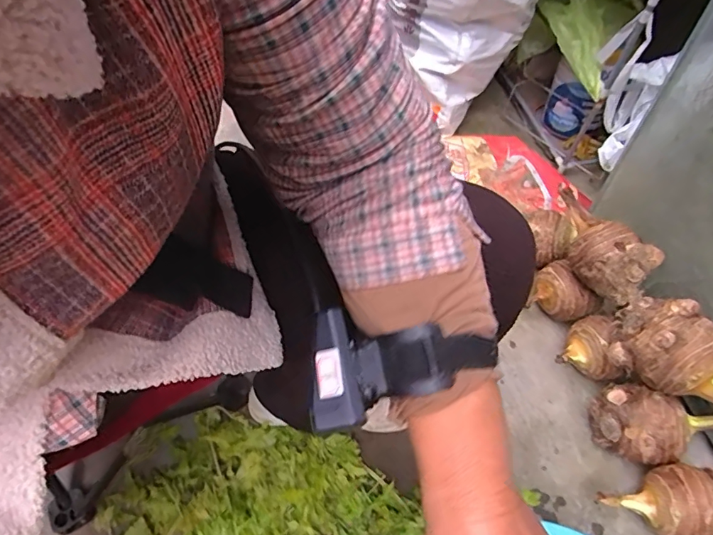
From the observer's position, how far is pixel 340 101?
0.769 feet

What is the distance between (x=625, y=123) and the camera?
900mm

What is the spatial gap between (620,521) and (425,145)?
0.615 m

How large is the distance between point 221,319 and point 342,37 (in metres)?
0.184

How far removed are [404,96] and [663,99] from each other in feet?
1.860

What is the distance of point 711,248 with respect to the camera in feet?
1.999

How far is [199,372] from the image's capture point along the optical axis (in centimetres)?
28.7

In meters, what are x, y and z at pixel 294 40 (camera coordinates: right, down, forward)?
(-0.027, -0.099, 0.206)

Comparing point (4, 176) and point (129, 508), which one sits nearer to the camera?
point (4, 176)

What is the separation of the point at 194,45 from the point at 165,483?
590 millimetres

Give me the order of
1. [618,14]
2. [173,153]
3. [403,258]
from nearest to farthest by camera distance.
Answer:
1. [173,153]
2. [403,258]
3. [618,14]

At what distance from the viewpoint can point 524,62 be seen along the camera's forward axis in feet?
3.402

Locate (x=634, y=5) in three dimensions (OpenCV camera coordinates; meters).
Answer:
(0.487, -0.458, 0.822)

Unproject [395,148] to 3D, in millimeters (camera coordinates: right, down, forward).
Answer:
(22, -67, 265)

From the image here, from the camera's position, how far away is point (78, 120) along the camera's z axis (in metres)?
0.170

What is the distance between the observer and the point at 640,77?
32.14 inches

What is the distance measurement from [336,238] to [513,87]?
3.187 feet

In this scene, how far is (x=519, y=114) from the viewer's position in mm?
1078

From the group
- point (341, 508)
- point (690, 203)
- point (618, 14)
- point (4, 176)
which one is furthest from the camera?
point (618, 14)

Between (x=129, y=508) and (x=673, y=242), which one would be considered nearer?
(x=129, y=508)

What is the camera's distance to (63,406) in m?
0.271

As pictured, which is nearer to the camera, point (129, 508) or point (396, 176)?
point (396, 176)

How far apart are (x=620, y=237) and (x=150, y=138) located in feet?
2.085
